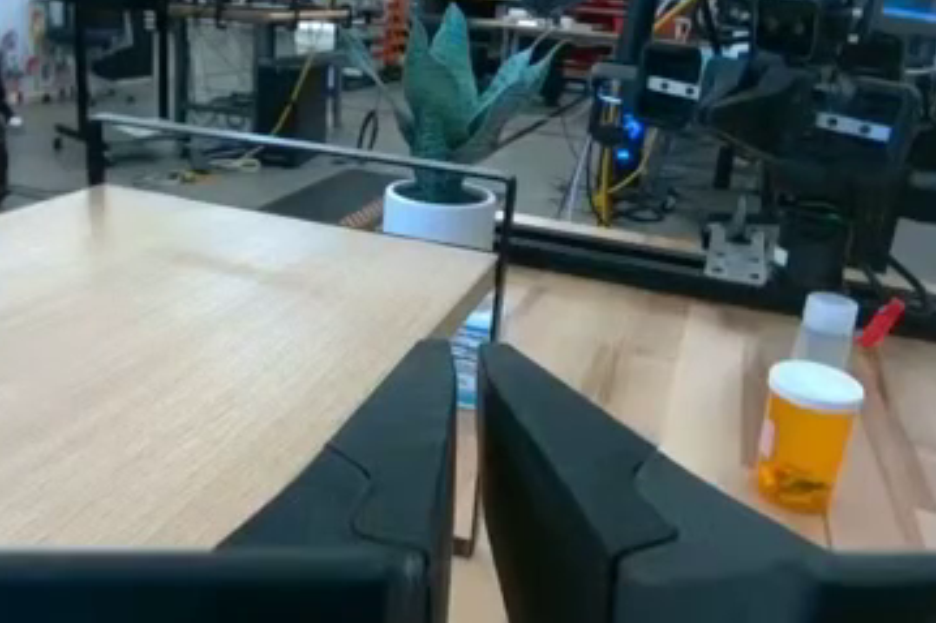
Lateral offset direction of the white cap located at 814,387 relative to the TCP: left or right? right
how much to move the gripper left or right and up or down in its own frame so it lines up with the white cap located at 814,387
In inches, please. right: 7.0 in, then down: 5.5 in
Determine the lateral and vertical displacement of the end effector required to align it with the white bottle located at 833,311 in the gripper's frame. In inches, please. right: 9.2 in, then down: 5.7 in
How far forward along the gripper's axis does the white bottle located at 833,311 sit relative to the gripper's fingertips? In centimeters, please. ~32.5 cm
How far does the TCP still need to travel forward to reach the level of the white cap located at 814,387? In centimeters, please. ~23.4 cm
